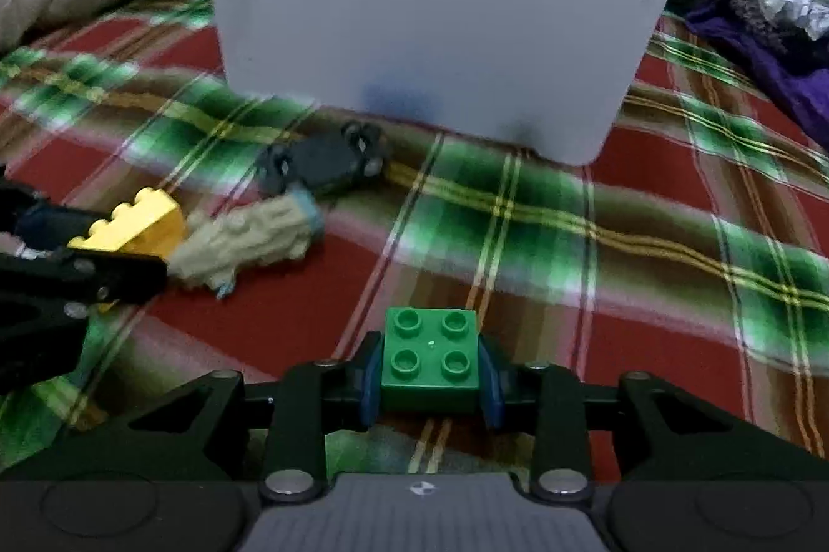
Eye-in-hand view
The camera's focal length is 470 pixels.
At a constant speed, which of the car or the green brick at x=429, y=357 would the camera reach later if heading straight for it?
The car.
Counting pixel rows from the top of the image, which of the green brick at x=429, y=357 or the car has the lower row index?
The car.
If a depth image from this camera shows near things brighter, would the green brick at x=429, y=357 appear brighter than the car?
Yes.
